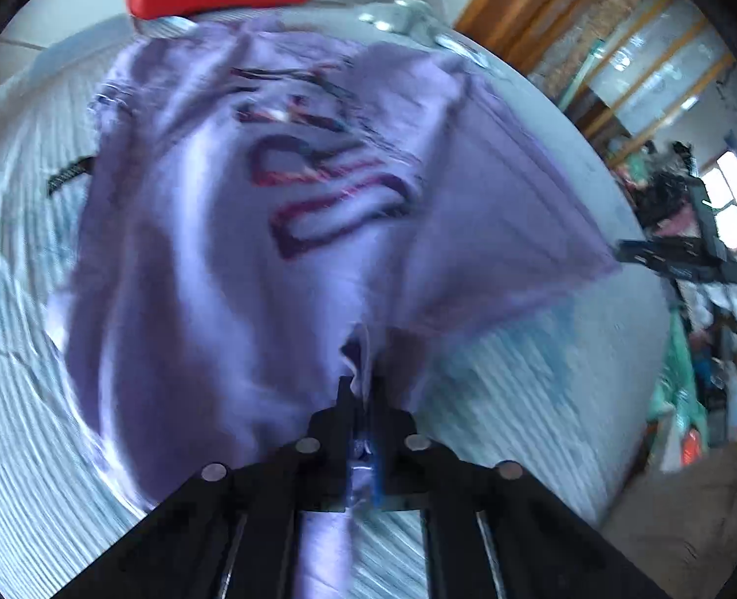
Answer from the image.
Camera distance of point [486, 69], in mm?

435 millimetres

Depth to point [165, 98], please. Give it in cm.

15.6 centimetres

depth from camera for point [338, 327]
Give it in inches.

5.6 inches

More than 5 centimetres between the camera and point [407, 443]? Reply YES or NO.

YES

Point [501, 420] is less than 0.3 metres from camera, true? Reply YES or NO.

YES

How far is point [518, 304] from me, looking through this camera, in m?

0.197 metres

